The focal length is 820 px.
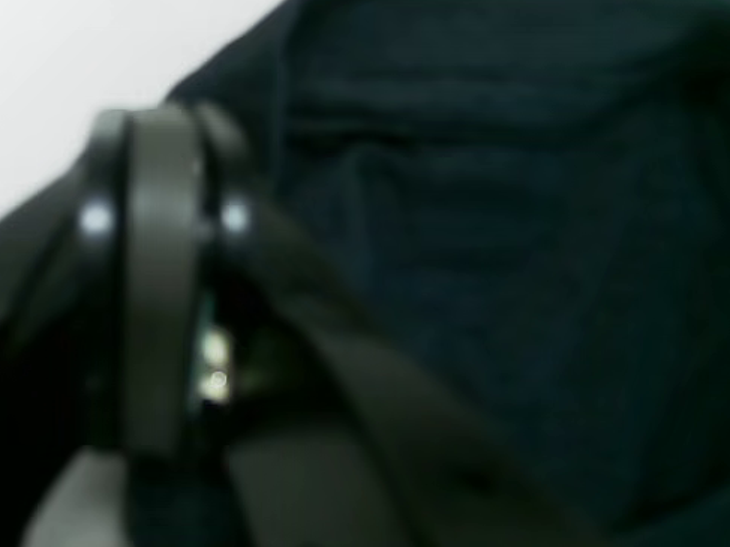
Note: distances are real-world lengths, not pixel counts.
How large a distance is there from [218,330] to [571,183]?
107mm

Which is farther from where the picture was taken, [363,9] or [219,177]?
[363,9]

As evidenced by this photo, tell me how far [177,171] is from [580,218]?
0.11 m

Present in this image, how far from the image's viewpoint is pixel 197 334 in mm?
96

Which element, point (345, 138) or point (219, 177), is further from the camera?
point (345, 138)

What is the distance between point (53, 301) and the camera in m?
0.08

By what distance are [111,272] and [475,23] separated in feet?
0.36

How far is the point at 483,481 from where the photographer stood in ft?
0.22

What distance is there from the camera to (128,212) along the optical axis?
3.62 inches

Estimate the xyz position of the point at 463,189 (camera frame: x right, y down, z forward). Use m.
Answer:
(0.018, -0.017, 0.174)

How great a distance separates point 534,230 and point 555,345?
0.02 metres

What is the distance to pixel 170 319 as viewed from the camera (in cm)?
9.3

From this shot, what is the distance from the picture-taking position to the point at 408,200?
16.9 cm

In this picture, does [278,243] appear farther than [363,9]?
No

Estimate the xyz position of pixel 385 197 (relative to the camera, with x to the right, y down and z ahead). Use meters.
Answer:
(0.003, -0.015, 0.167)

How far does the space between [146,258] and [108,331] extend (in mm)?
11

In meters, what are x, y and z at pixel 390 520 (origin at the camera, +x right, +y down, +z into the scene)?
(0.001, 0.019, 0.066)

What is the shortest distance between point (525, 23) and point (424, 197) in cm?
4.2

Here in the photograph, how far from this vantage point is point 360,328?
0.08 metres

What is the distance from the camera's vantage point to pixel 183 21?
0.15 meters

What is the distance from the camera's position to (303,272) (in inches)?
3.57
